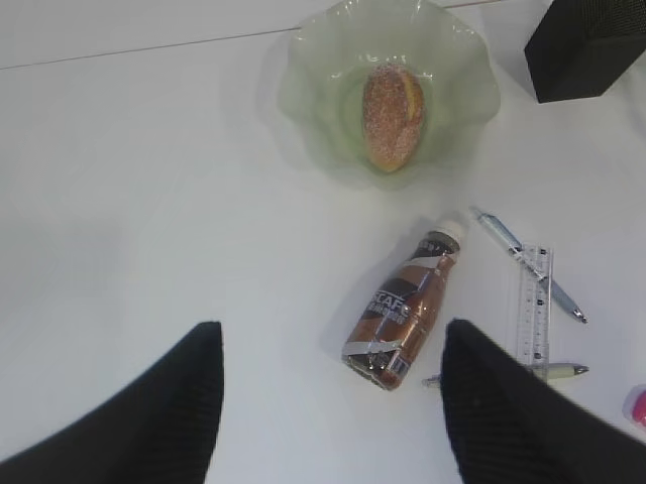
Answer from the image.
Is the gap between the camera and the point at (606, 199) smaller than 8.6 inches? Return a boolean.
false
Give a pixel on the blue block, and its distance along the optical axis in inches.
There isn't a blue block in this view.
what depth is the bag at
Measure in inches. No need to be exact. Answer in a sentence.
I don't see the bag anywhere in the frame.
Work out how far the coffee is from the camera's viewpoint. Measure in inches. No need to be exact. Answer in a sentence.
In camera coordinates, the coffee has a depth of 17 inches.
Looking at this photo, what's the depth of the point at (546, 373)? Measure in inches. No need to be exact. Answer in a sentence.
The point at (546, 373) is at a depth of 18 inches.
